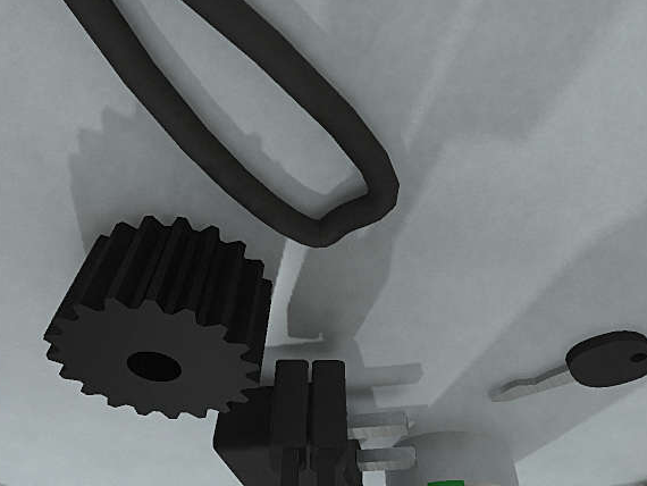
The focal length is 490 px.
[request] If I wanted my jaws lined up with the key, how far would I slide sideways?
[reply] Close to 73 millimetres right.
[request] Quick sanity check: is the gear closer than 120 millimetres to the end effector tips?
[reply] yes
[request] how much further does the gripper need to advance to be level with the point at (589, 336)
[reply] About 5 millimetres.
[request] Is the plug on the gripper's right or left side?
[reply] I'd say left.
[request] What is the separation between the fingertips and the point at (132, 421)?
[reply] Close to 77 millimetres.
